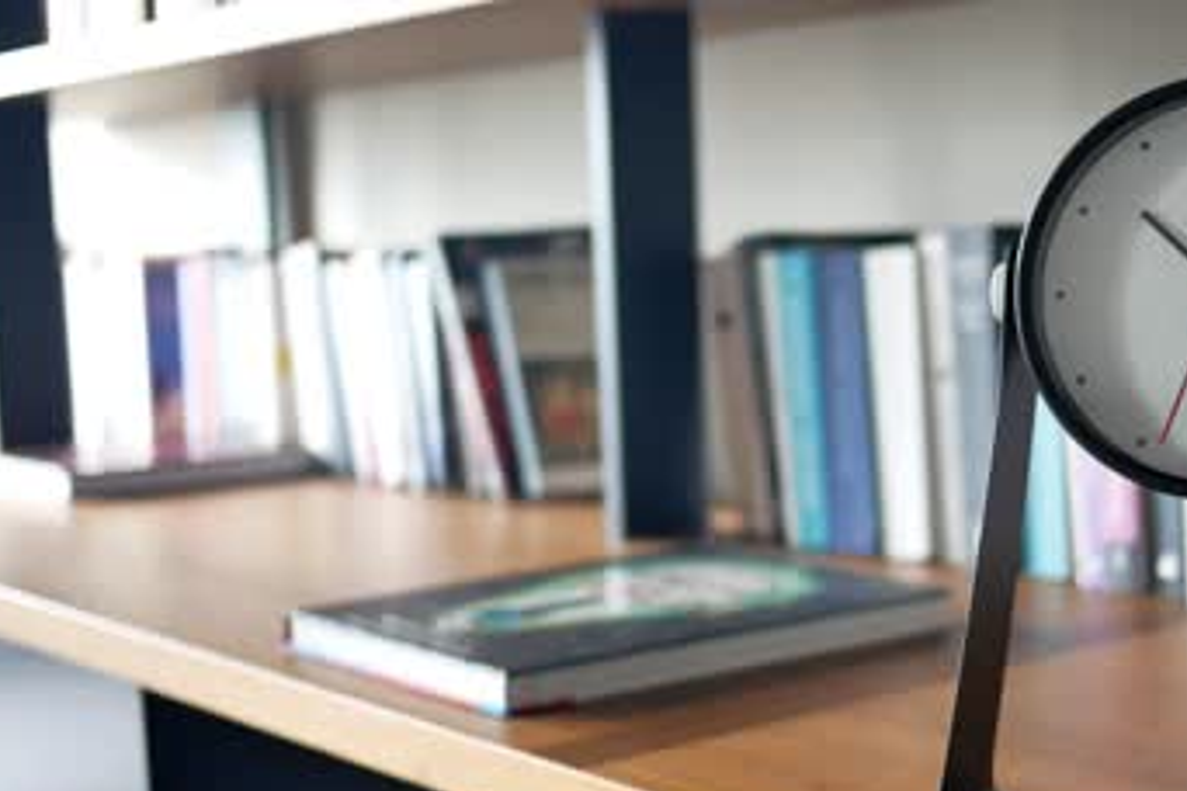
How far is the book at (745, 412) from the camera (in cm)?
128.1
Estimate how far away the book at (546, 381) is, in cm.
144.7
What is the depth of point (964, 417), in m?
1.149
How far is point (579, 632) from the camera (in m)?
0.953
